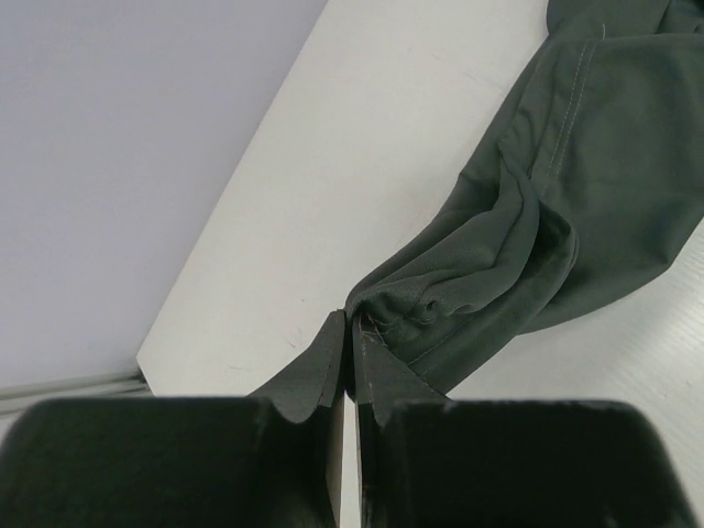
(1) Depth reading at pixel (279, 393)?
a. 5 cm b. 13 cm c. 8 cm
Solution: c
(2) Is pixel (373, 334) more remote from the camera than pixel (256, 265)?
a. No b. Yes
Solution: a
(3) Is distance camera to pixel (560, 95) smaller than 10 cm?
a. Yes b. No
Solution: b
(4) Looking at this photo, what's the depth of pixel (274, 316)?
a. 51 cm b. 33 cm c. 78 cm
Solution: a
